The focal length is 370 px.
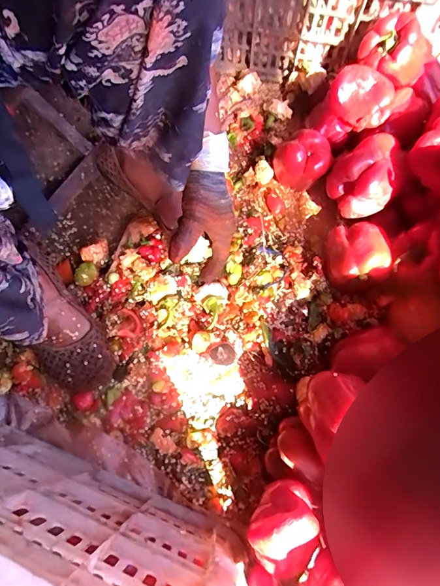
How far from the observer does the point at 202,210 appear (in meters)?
0.392

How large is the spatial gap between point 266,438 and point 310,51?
64.6cm

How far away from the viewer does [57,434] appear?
0.486m

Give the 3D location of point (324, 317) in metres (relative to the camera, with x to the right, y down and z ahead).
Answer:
(0.151, 0.035, 0.530)

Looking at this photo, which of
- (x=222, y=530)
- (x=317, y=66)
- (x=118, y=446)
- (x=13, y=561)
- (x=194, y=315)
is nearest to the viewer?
(x=13, y=561)

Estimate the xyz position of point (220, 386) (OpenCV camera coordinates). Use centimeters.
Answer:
(0.0, 13.0, 51.1)

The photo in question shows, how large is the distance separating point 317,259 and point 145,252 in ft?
0.848

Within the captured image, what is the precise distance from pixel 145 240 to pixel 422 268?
15.61 inches

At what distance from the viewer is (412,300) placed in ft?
1.624

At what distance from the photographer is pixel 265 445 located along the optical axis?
0.472m

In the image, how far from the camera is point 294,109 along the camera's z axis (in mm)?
688

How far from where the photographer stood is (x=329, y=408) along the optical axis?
15.16 inches

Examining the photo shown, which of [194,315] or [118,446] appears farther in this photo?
[194,315]

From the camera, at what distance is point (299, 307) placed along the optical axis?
53.9 centimetres

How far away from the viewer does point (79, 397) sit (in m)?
0.495

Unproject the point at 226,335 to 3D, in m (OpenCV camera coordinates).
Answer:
(0.009, 0.062, 0.531)

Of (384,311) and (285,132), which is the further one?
(285,132)

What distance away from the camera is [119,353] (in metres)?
0.519

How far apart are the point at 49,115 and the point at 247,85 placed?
35.5 centimetres

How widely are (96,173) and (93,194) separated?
3.5 cm

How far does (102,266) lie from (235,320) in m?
0.220

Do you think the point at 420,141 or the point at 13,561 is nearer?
the point at 13,561

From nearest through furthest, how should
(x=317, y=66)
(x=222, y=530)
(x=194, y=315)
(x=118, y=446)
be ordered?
(x=222, y=530)
(x=118, y=446)
(x=194, y=315)
(x=317, y=66)
